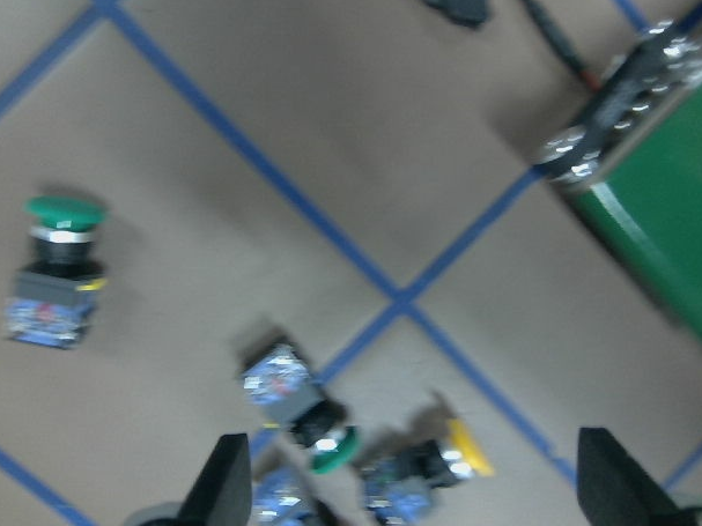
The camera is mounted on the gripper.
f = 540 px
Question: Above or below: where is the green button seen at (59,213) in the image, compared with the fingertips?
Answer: above

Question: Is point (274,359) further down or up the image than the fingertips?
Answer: up

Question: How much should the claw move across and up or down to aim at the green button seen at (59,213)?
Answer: left by 17.1 centimeters; up by 6.3 centimeters

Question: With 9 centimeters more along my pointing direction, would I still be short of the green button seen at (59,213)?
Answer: yes

